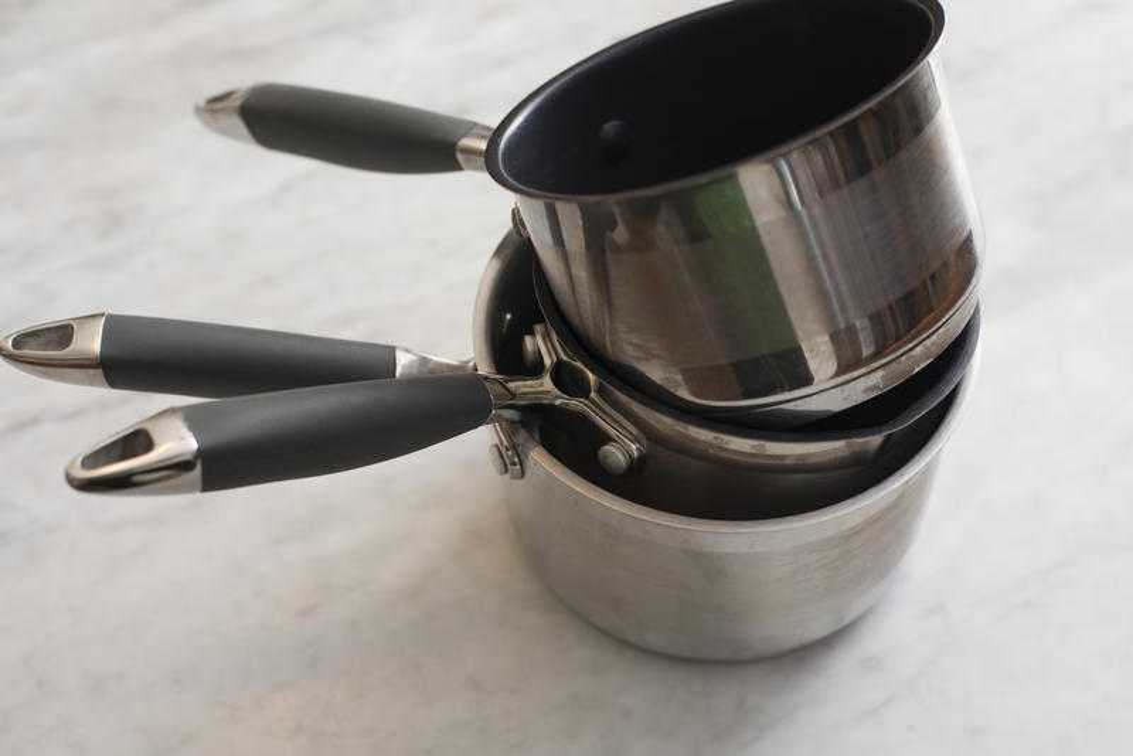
To pick up the pan handle at (x=283, y=436), how wide is it across? Tell me briefly. 30 millimeters
how long the bottom large saucepan at (x=453, y=407) in real life
Answer in a sentence. My estimate is 349 millimeters.
